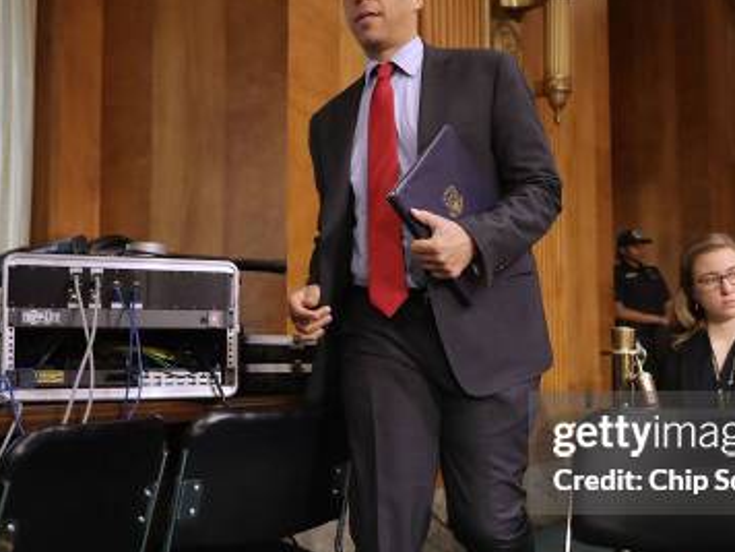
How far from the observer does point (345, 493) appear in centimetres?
185

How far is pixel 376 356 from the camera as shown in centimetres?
161

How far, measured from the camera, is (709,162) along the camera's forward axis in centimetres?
679

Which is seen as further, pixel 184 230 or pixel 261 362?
pixel 184 230

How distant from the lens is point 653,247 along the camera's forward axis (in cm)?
677

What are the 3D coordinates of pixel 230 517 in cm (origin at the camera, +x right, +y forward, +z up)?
(-25, 162, -44)

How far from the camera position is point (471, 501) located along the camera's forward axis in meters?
1.58

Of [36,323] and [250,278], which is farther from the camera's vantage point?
[250,278]

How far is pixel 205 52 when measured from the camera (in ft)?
9.61

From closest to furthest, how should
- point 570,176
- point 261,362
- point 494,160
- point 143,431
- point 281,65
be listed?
point 143,431, point 494,160, point 261,362, point 281,65, point 570,176

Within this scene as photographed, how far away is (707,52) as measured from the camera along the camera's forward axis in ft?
22.5

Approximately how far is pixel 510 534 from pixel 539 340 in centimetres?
36

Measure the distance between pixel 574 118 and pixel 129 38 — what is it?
225cm

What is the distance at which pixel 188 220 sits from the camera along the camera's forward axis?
9.61ft

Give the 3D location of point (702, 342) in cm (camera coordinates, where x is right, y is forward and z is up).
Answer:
(87, 225, -17)

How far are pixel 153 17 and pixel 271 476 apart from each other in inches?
78.2

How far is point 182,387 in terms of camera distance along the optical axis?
6.07ft

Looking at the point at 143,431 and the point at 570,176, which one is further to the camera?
the point at 570,176

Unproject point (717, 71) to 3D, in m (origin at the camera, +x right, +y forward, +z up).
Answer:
(2.81, 7.02, 1.64)

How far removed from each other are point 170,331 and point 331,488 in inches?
19.5

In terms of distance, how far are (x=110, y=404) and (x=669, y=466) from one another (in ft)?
3.70

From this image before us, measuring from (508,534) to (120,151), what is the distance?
211cm

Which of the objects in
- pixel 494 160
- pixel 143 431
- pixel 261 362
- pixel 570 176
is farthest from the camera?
pixel 570 176
